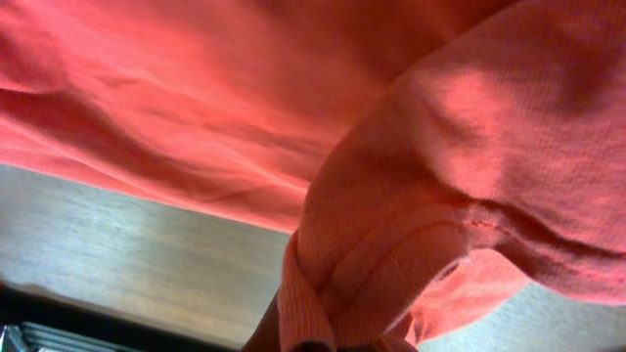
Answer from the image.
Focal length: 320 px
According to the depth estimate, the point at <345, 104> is 0.116m from the camera.
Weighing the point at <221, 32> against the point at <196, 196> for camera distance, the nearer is the point at <221, 32>.
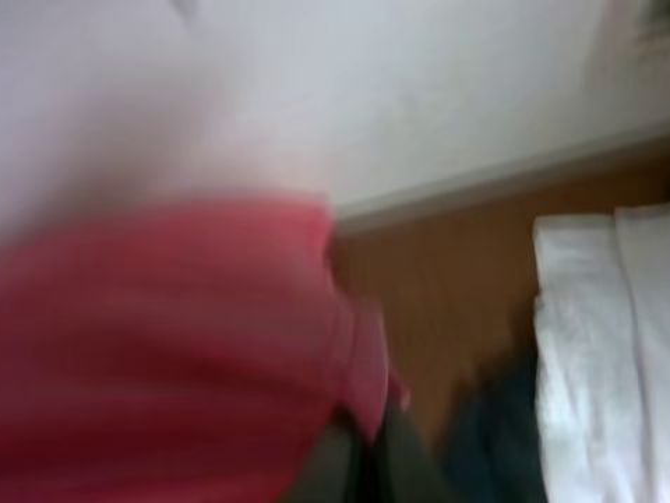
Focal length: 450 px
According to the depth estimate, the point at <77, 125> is 0.411m from the camera.
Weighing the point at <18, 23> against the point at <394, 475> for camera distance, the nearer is the point at <394, 475>.
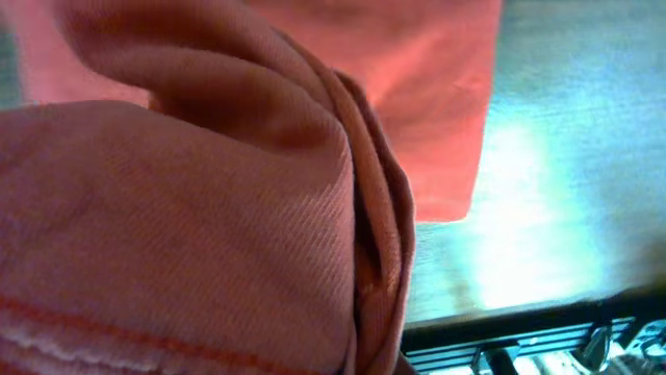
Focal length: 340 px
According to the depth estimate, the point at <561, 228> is 0.300m from the camera.
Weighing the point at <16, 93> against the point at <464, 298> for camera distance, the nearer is the point at <16, 93>.
